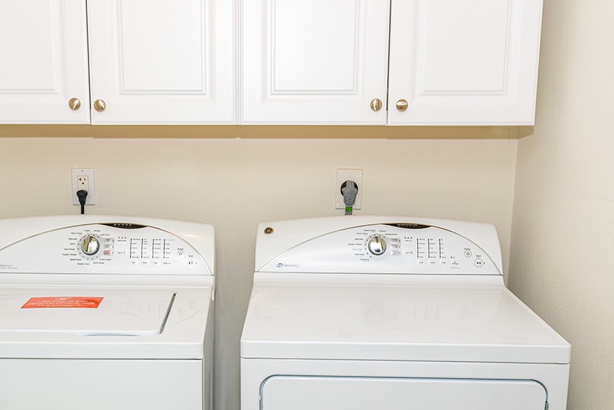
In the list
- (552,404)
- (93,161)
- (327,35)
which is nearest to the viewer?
(552,404)

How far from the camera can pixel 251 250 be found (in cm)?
211

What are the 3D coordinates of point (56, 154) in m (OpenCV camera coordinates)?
(-0.84, -0.17, 2.03)

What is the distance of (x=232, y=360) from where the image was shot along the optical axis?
2.14 meters

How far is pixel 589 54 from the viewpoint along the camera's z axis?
165 cm

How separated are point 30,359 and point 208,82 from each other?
84cm

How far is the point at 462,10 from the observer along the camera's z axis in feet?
5.54

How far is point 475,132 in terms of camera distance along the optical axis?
2113 mm

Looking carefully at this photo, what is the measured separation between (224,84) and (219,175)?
46 centimetres

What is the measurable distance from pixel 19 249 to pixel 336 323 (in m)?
0.97

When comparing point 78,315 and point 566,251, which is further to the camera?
point 566,251

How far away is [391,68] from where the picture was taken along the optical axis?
170 cm

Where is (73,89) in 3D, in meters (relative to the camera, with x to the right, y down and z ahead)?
(-0.62, -0.31, 1.64)

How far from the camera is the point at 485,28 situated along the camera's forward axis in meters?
1.70

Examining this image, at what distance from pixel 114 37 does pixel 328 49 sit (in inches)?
22.2

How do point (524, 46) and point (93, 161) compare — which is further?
point (93, 161)

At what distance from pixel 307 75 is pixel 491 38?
48 cm

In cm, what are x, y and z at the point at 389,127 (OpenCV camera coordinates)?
(26, -25, 210)

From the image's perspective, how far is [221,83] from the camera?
168cm

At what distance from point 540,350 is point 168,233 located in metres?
1.03

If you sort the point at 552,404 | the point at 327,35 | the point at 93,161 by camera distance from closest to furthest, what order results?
1. the point at 552,404
2. the point at 327,35
3. the point at 93,161

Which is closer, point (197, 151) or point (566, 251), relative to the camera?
point (566, 251)

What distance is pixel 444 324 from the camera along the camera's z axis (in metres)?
1.49
